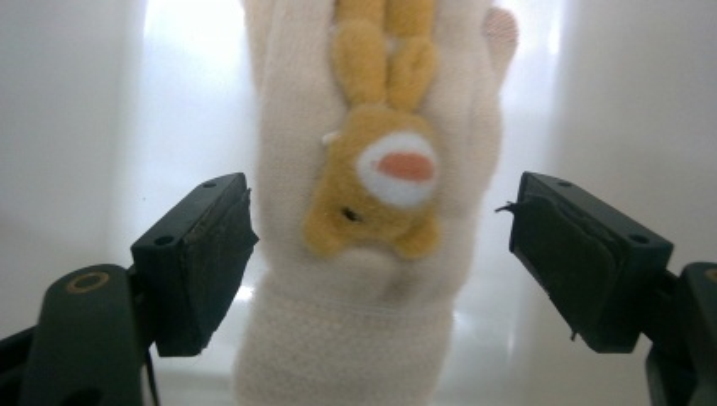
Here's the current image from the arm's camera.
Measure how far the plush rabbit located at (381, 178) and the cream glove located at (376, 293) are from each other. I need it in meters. 0.032 meters
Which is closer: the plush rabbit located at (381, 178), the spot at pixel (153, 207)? the plush rabbit located at (381, 178)
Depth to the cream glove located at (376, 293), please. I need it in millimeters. 100 millimeters
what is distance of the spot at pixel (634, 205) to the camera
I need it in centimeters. 17.9 centimeters
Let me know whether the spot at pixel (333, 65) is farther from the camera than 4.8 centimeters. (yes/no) yes
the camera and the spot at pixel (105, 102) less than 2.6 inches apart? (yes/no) no
